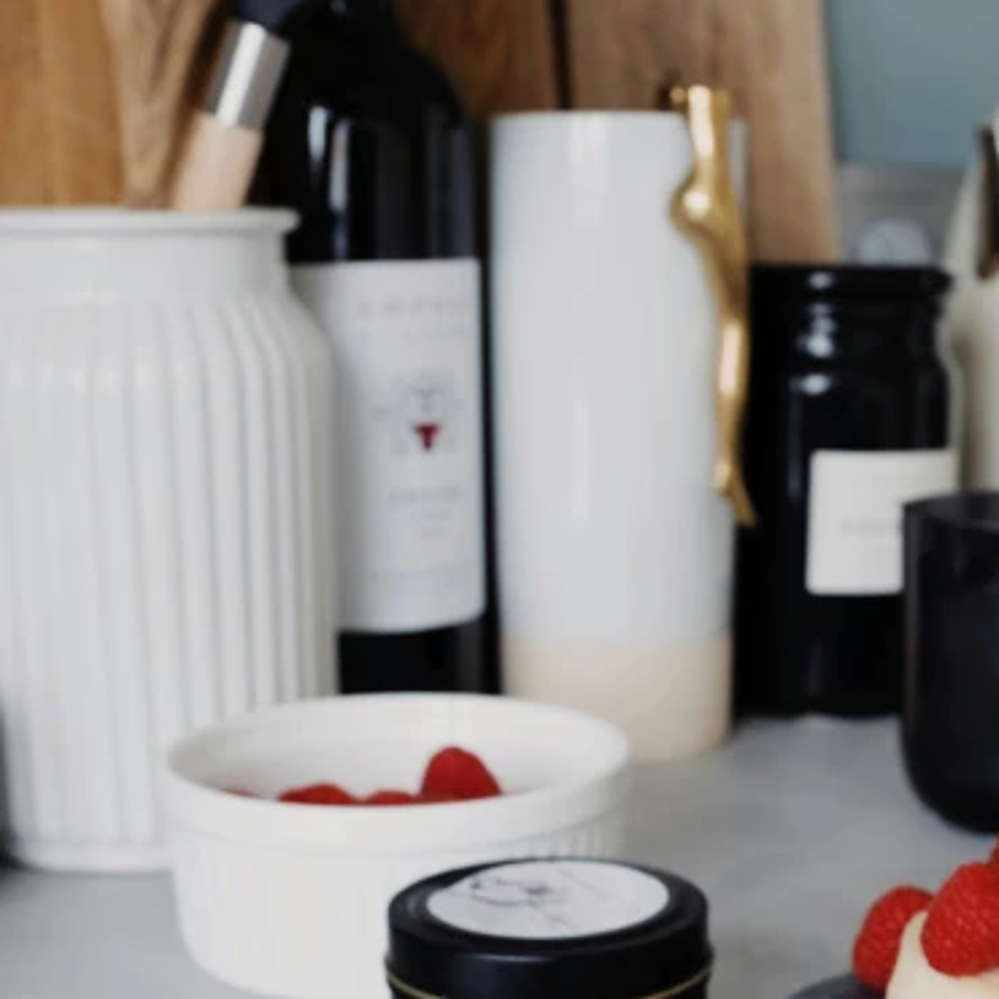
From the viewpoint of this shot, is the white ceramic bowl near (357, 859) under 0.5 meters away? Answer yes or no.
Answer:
No.
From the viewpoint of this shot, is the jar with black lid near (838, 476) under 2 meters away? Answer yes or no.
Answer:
Yes.
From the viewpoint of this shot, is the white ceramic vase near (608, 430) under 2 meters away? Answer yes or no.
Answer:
Yes.
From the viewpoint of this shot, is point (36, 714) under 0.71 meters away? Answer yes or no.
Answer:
No.
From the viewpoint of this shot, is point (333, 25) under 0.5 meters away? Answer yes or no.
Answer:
No.
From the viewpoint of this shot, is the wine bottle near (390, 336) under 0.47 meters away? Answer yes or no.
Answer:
No.
